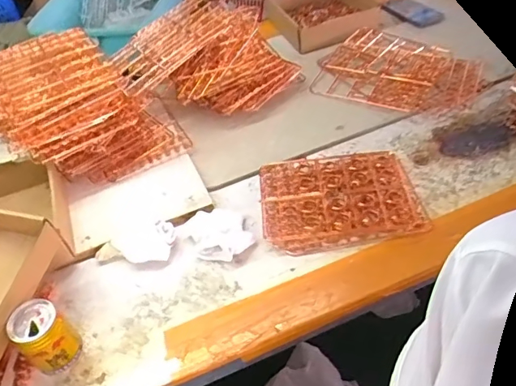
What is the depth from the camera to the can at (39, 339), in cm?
63.4
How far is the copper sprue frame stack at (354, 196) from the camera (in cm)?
80.0
